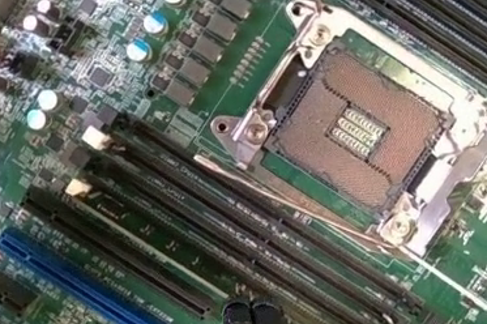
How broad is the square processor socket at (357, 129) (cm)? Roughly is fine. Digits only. 6
